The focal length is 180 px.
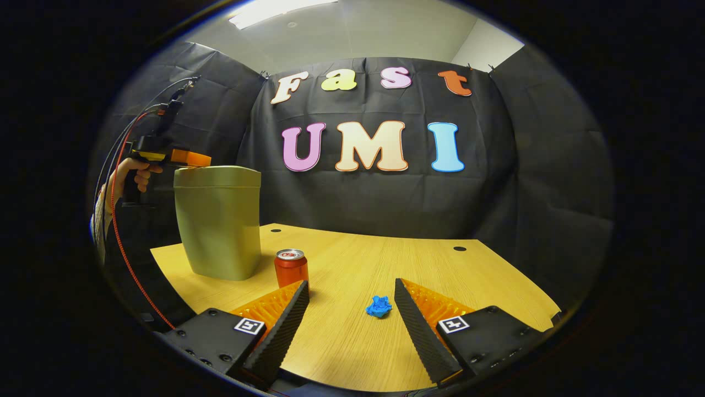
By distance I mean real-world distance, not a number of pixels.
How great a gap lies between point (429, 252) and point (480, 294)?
0.296m

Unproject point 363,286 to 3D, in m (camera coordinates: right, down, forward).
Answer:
(0.031, 0.171, 0.359)

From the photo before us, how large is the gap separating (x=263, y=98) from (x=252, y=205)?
47.55 inches

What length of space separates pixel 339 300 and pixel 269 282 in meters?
0.168

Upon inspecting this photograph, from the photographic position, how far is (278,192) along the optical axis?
100.8 centimetres

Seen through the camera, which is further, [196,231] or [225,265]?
[225,265]

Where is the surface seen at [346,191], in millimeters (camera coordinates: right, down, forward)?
(-13, -140, 874)

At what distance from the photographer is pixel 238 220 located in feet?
1.058

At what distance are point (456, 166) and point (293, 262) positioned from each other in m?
0.796

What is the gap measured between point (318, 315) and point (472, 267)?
436 millimetres

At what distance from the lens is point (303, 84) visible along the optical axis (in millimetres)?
921

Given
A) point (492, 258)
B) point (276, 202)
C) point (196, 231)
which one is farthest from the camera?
point (276, 202)

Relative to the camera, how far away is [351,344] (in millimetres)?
184

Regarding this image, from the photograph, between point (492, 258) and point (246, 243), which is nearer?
point (246, 243)

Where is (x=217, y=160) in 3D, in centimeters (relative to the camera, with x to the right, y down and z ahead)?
(-82.1, -39.5, 84.6)

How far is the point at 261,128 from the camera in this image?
3.272 ft

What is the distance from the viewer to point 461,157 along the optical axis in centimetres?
68.2

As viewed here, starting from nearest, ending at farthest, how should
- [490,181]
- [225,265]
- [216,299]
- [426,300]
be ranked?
[426,300] < [216,299] < [225,265] < [490,181]

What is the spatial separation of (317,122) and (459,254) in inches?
39.81

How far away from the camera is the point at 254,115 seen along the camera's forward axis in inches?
39.74

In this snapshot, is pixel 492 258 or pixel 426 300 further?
pixel 492 258

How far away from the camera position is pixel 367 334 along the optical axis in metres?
0.207

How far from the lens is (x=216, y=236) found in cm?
29.9
